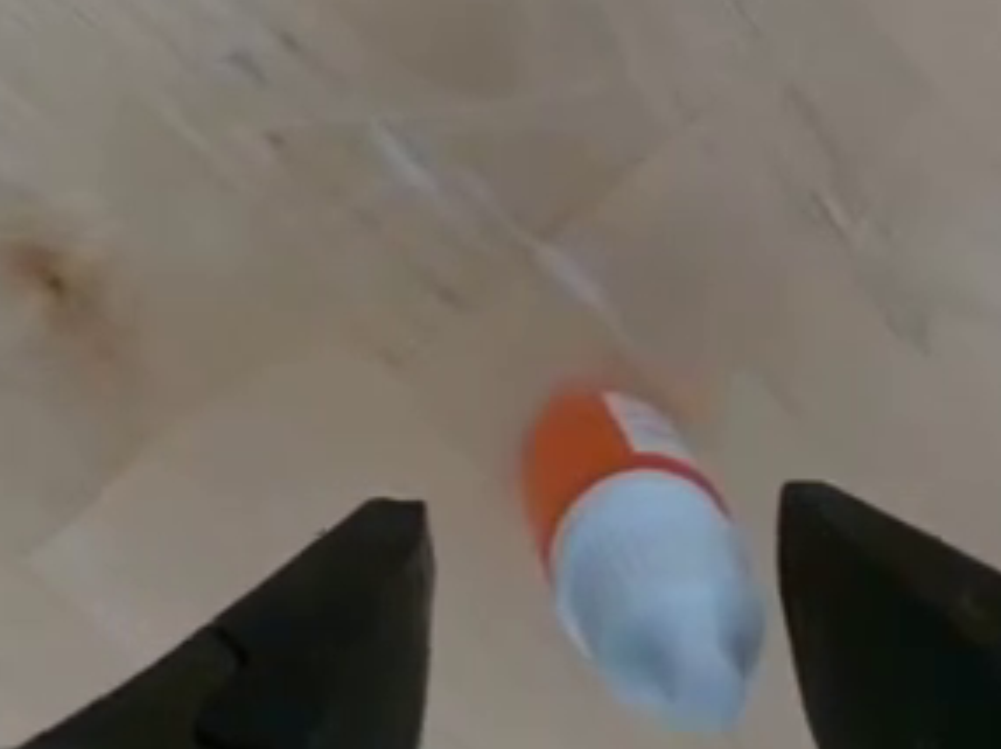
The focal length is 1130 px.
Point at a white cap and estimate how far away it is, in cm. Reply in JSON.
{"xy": [659, 610], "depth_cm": 9.7}
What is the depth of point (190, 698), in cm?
6.3
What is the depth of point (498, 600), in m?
0.136
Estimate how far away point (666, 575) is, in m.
0.099
